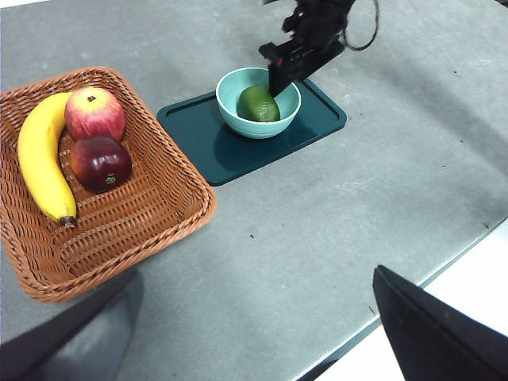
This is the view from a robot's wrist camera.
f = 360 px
**How far should the hand move laterally to line up with the woven brown basket at column 159, row 206 (cm)? Return JSON. Positive means right.**
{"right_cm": -12.2}

**Estimate how far the dark purple plum at column 100, row 163 sits to the left or right of the gripper tips. Give it in cm. Return JSON. Use signs: + is right.**
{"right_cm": -17.7}

**Give me the in-plane correction for aiming the gripper at the avocado at column 259, row 104. Give it in cm. Return JSON. Positive means right and down.**
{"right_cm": -0.1, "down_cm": -0.9}

**How far apart are the jaw tips and the yellow banana at column 40, row 159 (cm)? Return JSON.**
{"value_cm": 37.9}

**Which side would I find the red apple at column 94, row 113 on relative to my fingers, left or right? Return JSON.**
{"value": "left"}

**To center the gripper on the pale teal bowl at column 237, row 82, go left or right? Return JSON.**
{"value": "left"}

**what's the forward distance to the red apple at column 94, row 113 from the fingertips along the gripper's pointing direction
Give it in cm. Return JSON.**
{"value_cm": 32.2}

